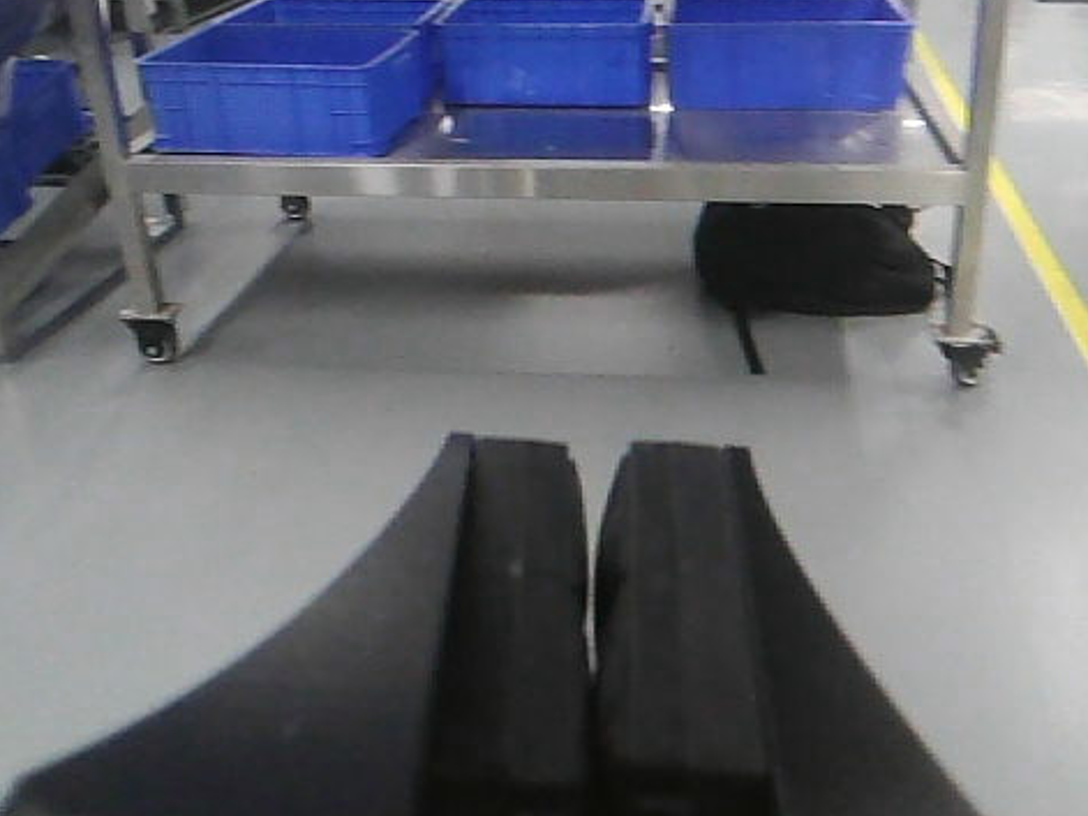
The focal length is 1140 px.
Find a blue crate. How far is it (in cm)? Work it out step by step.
Position in the image: (751, 52)
Opposite edges: (671, 52), (908, 52)
Span in pixels = 908 - 671 = 237 px
Real span: about 43.3 cm
Distance = focal length * real span / span in pixels = 1140 * 43.3 / 237 = 208.3 cm
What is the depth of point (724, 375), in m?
1.979
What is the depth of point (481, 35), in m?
2.186
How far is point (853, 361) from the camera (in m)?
2.014
